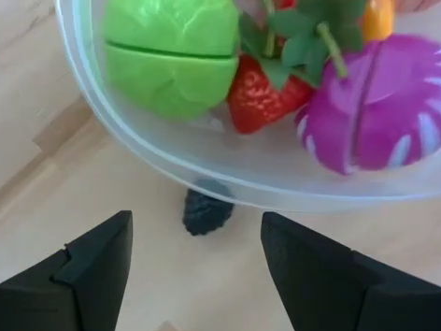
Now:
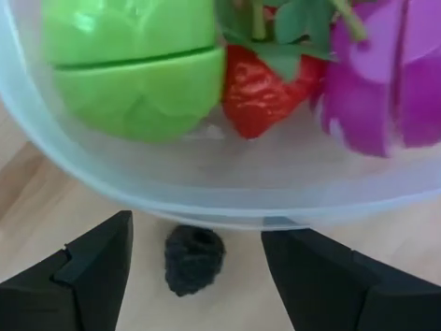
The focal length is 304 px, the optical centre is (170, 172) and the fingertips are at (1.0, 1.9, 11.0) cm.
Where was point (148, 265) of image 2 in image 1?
[170, 208]
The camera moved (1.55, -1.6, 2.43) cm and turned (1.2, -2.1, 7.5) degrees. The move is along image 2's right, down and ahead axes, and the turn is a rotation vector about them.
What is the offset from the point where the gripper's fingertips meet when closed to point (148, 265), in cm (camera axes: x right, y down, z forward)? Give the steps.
Same point in image 1: (170, 208)
Lens distortion: small
Without the rotation = (170, 208) rotated by (-1.2, 2.1, -7.5) degrees = (186, 213)
Parallax in y = 213 − 265 = -52 px
Pixels from centre = 213 − 172 = 41 px
Depth = (focal length × move down − pixels from centre × move ahead) ÷ parallax = (304 × (-1.6) − 41 × 2.43) ÷ (-52) = (-486.4 − 99.63) ÷ (-52) = -586.03 ÷ (-52) = 11.3 cm
Right of the camera = (x − centre x) × depth ÷ focal length = (148 − 170) × 11.3 ÷ 304 = -0.8 cm
Down from the camera = (y − centre y) × depth ÷ focal length = (265 − 172) × 11.3 ÷ 304 = 3.5 cm
From the fingertips = (right, down, depth) − fingertips = (-0.8, 3.5, 11.3) − (1.0, 1.9, 11.0) = (-1.8, 1.6, 0.3) cm
If I closed now, would that point be between the fingertips? maybe
